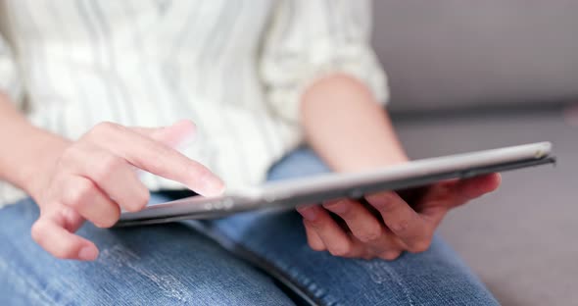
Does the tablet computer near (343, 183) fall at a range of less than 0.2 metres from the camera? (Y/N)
N

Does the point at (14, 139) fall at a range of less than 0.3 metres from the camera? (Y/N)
N

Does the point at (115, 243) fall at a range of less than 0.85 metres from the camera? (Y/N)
Y

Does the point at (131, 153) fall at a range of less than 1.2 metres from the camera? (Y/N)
Y

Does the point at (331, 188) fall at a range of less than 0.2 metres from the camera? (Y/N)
N

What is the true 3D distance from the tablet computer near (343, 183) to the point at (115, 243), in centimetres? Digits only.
25.2

